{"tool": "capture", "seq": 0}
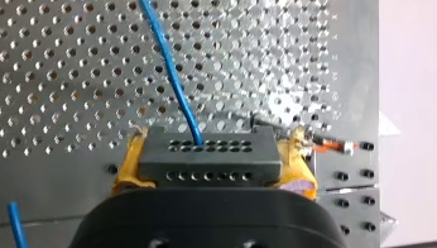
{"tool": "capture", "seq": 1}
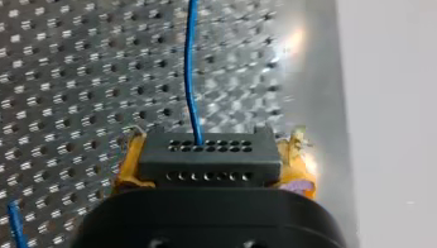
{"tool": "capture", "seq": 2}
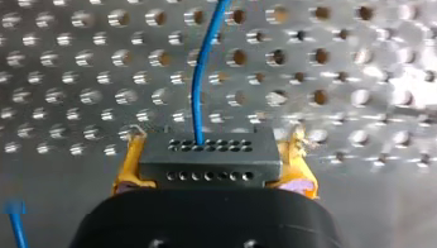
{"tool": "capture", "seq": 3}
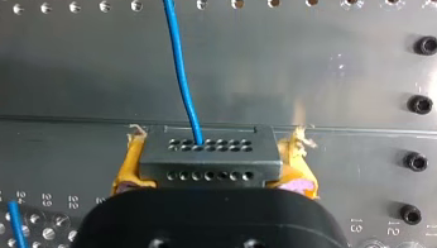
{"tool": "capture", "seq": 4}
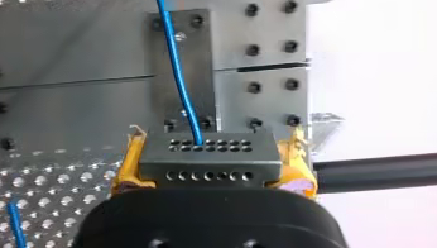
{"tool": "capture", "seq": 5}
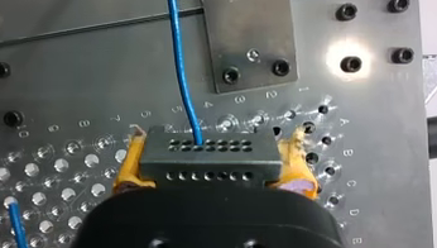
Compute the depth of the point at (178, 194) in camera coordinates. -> 8.2 centimetres.
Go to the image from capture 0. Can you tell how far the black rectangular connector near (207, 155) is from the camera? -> 11.6 centimetres.
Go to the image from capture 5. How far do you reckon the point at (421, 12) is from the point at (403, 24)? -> 5.0 centimetres.
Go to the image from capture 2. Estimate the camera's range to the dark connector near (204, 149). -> 12.0 centimetres.
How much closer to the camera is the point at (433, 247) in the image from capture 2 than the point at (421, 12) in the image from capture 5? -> 6.8 centimetres.
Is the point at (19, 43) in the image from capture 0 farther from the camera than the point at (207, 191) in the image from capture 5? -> Yes.
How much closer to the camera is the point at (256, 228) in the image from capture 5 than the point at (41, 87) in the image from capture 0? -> 28.6 centimetres.
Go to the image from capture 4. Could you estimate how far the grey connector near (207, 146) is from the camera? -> 11.7 centimetres.
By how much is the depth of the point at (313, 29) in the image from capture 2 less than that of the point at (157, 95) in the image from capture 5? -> 5.2 centimetres.
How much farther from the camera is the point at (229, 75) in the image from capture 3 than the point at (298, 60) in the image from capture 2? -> 3.2 centimetres.
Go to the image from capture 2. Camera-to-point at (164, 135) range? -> 12.7 centimetres.
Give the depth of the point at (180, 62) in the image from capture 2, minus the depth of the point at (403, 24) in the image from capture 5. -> -3.3 centimetres.
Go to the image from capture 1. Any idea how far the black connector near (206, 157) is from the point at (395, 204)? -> 27.0 centimetres.
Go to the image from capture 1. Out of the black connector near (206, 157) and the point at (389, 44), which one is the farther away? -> The point at (389, 44).
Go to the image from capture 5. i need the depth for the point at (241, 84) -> 23.0 centimetres.
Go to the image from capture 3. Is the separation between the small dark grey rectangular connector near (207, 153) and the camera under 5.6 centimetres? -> No.
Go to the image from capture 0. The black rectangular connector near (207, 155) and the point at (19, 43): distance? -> 30.9 centimetres.
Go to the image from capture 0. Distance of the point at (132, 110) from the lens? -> 37.3 centimetres.
